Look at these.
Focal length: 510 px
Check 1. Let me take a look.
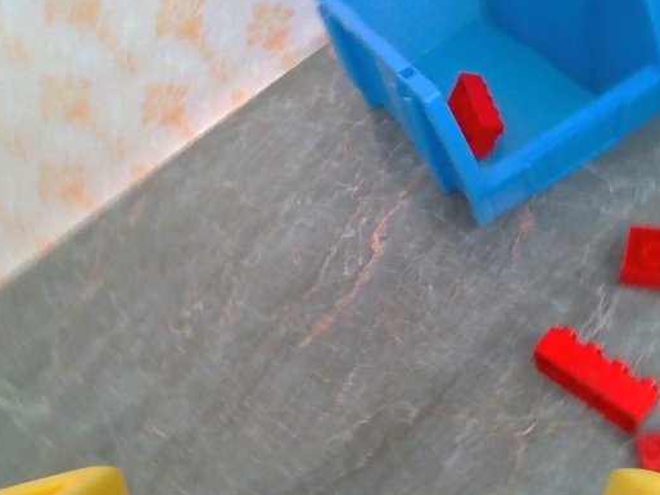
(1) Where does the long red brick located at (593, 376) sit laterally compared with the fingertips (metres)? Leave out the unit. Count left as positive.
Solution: -0.122
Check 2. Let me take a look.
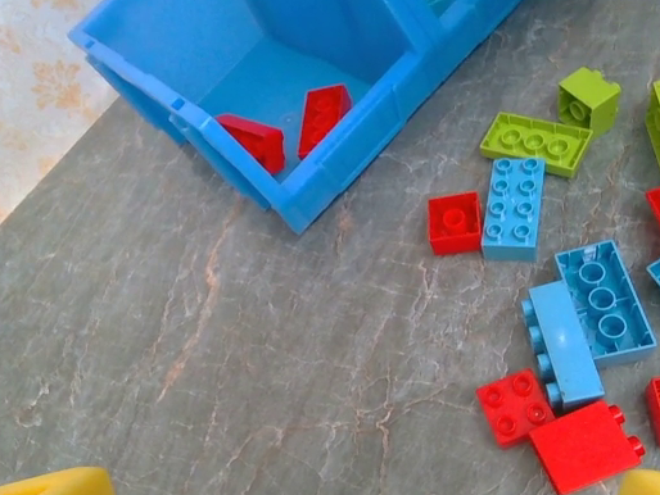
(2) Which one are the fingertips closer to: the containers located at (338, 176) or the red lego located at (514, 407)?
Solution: red lego
